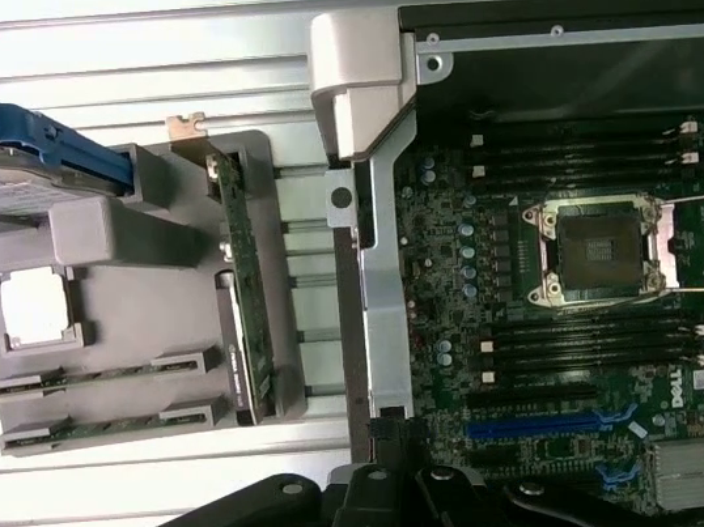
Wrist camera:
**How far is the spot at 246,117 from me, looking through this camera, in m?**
The depth is 0.374 m.

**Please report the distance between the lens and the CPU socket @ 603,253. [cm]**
About 34.8 cm from the camera.

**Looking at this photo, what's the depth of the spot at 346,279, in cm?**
35.4 cm.

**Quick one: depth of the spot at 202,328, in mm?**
The camera is 363 mm from the spot at 202,328.

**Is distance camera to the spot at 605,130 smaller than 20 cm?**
No

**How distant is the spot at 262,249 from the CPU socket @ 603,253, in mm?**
I get 237 mm.

